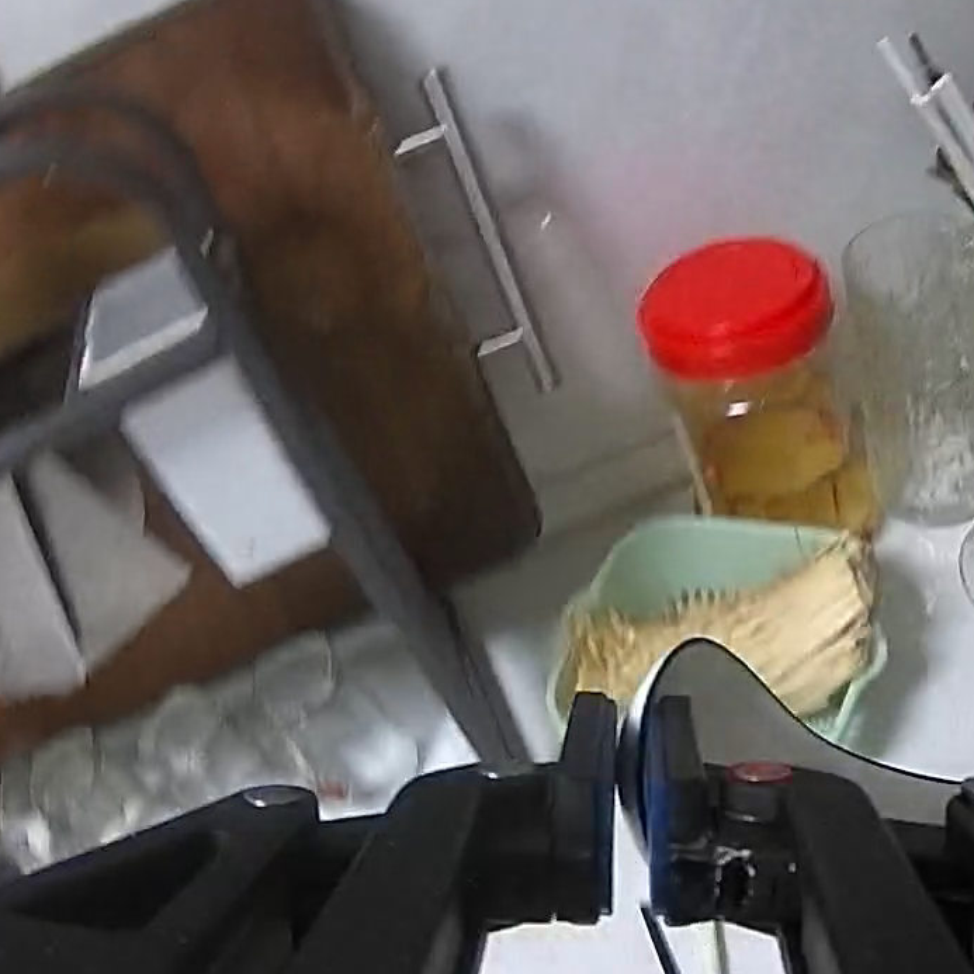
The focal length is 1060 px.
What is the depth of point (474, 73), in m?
0.446
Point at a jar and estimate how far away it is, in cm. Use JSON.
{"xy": [732, 318], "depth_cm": 46.6}
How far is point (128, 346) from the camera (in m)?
0.305
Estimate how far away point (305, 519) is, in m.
0.364
